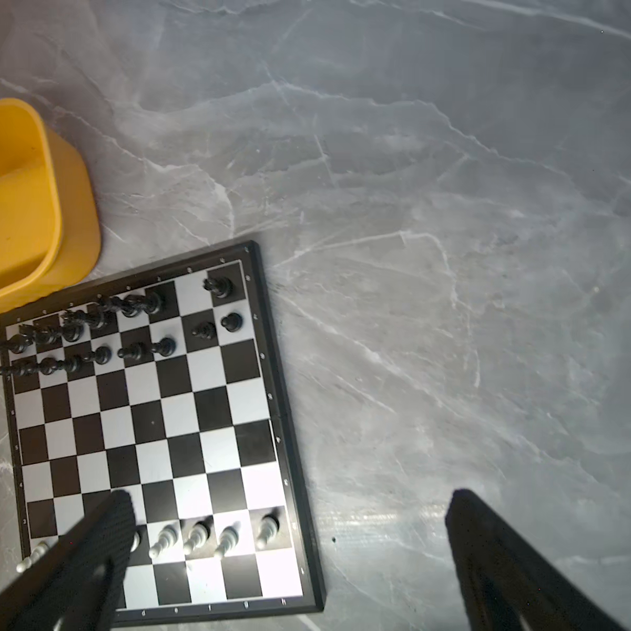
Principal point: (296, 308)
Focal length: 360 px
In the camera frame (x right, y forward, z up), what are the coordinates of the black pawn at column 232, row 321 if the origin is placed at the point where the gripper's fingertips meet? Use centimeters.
-4.6, 20.4, 3.8
